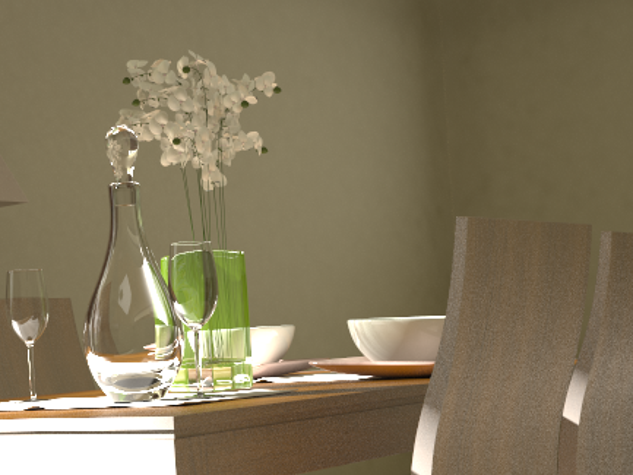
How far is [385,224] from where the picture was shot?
25.4 feet

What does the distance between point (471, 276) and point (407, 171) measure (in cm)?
635

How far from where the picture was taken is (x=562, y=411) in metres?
1.94

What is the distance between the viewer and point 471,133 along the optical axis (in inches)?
327

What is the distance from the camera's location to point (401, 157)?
7.94 m

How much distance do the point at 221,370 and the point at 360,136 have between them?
541 centimetres

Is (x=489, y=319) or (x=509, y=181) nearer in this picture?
(x=489, y=319)

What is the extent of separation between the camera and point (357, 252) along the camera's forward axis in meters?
7.48

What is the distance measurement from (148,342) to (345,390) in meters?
0.31

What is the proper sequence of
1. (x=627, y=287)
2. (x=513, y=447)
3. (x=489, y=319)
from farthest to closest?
(x=627, y=287) → (x=513, y=447) → (x=489, y=319)

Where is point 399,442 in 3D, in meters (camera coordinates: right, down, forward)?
(0.13, 0.32, 1.98)

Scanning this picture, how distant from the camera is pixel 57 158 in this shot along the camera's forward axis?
572cm

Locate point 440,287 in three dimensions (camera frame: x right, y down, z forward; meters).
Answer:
(0.78, 0.31, 8.17)

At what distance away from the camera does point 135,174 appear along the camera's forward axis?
6091 mm

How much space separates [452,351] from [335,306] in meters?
5.61

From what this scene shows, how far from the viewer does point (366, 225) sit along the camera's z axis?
7.57 m

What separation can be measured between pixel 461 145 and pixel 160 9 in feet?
8.71

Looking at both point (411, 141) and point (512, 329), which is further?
point (411, 141)

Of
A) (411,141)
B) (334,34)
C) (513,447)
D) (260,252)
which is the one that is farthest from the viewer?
(411,141)

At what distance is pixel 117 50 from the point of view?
6086 mm

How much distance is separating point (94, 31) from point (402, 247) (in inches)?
103

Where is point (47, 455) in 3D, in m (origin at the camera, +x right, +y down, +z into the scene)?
(-0.36, 0.29, 1.73)
